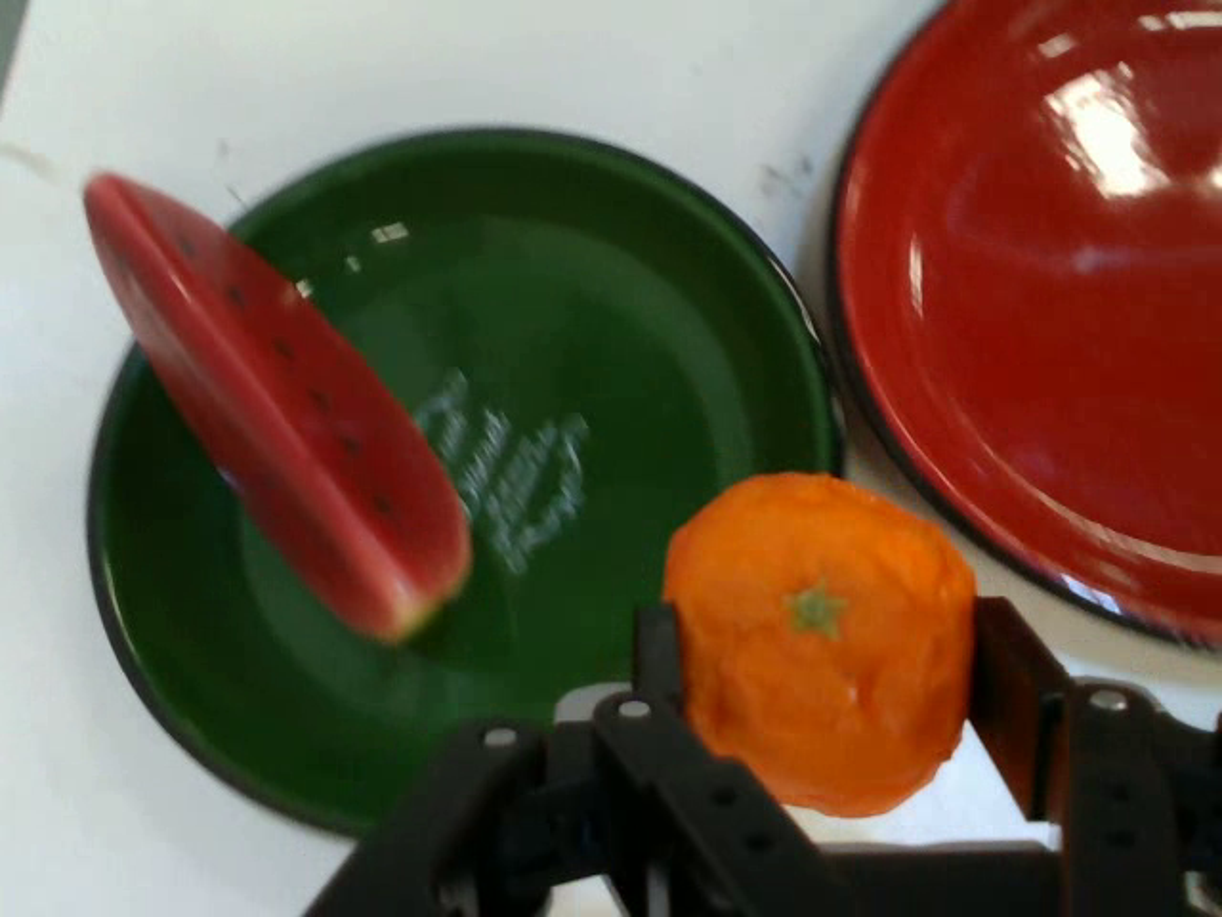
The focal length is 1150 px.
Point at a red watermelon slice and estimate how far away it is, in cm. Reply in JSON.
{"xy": [277, 402], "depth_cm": 29.3}
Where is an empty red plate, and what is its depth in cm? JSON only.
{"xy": [1070, 289], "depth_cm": 35.5}
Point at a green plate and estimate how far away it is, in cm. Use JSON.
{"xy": [631, 342], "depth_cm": 36.7}
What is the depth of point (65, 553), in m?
0.370
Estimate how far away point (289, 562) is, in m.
0.349
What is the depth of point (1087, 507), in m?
0.334
